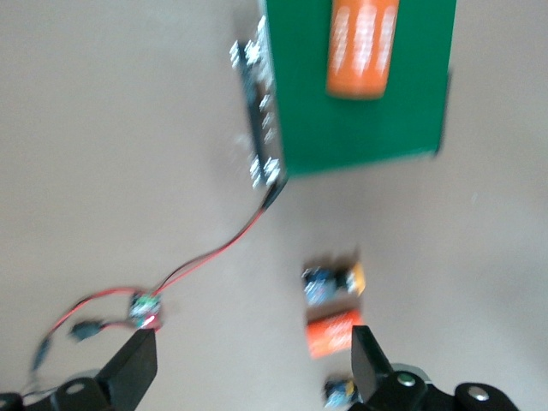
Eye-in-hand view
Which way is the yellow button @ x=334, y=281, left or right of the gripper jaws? right
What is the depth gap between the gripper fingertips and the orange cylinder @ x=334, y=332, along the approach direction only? around 29.4 centimeters
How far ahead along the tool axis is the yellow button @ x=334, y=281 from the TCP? around 26.5 centimeters
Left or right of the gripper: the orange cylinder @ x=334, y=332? right
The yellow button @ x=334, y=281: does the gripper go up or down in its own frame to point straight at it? down
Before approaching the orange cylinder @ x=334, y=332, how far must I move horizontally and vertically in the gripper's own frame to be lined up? right by 9.1 centimeters, down by 13.9 centimeters
